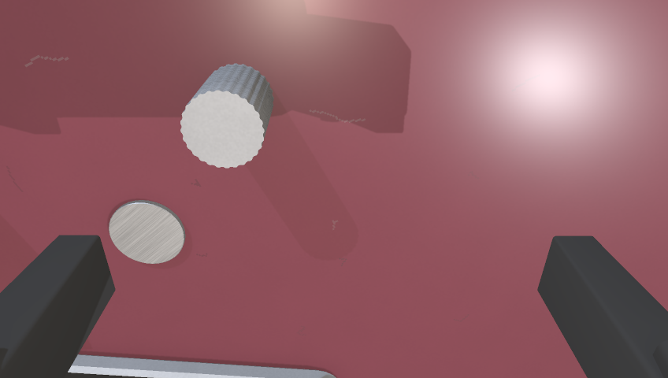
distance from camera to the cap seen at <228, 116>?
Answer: 4.3 in
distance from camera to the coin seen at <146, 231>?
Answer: 5.9 in
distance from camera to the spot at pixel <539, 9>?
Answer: 4.8 in
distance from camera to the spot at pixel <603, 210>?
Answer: 6.0 in
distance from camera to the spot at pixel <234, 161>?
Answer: 4.5 in
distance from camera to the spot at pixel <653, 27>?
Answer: 4.9 in
